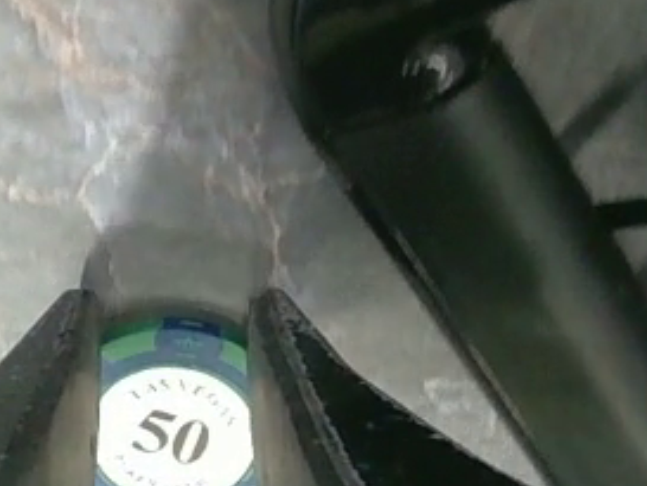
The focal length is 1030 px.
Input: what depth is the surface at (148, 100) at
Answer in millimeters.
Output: ~138 millimeters
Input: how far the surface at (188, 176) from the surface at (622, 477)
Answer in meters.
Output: ~0.070 meters
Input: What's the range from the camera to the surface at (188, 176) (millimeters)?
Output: ~143 millimeters
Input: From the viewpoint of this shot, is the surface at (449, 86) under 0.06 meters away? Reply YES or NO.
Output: NO
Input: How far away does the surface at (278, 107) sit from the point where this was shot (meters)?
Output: ~0.140 meters
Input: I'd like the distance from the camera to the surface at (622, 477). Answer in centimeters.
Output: ~14.3 centimeters
